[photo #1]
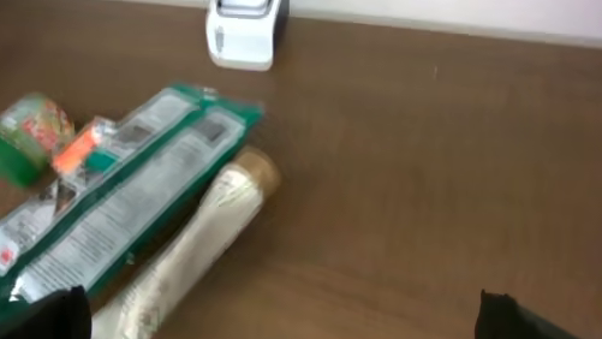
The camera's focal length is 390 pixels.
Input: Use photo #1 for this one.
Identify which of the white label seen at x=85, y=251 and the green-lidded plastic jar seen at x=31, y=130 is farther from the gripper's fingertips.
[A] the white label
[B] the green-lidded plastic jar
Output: B
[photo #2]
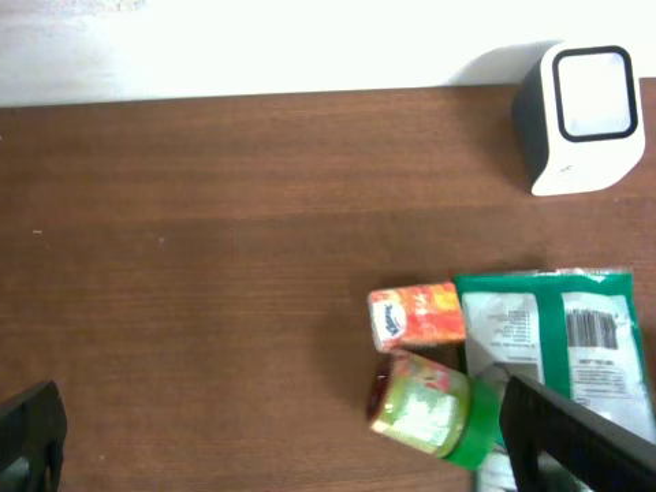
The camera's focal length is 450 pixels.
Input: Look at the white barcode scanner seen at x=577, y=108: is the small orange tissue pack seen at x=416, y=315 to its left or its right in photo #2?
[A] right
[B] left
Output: B
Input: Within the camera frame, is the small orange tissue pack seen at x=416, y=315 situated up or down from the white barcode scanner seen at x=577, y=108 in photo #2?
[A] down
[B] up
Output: A
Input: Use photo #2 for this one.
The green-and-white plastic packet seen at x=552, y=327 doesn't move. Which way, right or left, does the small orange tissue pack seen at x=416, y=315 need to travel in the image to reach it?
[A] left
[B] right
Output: B
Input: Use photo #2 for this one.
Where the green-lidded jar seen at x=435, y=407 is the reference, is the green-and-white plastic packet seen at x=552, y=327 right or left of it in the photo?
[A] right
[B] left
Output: A
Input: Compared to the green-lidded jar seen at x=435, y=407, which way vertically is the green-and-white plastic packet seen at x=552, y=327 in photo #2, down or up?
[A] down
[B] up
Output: B
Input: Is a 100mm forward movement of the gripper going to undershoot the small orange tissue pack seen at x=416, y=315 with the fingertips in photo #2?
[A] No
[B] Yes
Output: B
